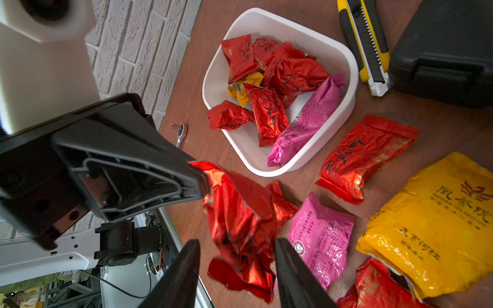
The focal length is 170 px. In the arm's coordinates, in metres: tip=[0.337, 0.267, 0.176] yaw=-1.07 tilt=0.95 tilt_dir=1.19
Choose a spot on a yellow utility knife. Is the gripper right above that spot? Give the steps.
Yellow utility knife: at (365, 45)
Going straight down, the gripper lands at: (318, 221)
Offset right in the picture ≈ 0.064 m
Offset up in the picture ≈ 0.187 m
Picture right, in the arm's axes = (cos(yaw), sin(yaw)) = (cos(-1.07), sin(-1.07)) = (0.480, -0.877)
Picture up, in the arm's axes = (-sin(yaw), cos(yaw)) = (0.877, 0.480)
Move = offset right × picture right + offset up × picture up = 0.064 × (0.480, -0.877) + 0.187 × (0.877, 0.480) = (0.195, 0.034) m
New position = tip + move = (0.337, 0.267) + (0.195, 0.034) = (0.532, 0.301) m
Length of the move = √(0.195² + 0.034²) = 0.198 m
Lined up (within 0.02 m)? 0.198 ≥ 0.02, so no
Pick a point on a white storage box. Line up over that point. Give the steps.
White storage box: at (352, 67)
Going straight down, the gripper lands at: (318, 221)
Offset right in the picture ≈ 0.053 m
Offset up in the picture ≈ 0.137 m
Picture right, in the arm's axes = (cos(yaw), sin(yaw)) = (cos(-1.07), sin(-1.07)) = (0.480, -0.877)
Picture up, in the arm's axes = (-sin(yaw), cos(yaw)) = (0.877, 0.480)
Move = offset right × picture right + offset up × picture up = 0.053 × (0.480, -0.877) + 0.137 × (0.877, 0.480) = (0.146, 0.019) m
New position = tip + move = (0.337, 0.267) + (0.146, 0.019) = (0.483, 0.286) m
Length of the move = √(0.146² + 0.019²) = 0.147 m
Already lined up (within 0.02 m)? 0.147 ≥ 0.02, so no
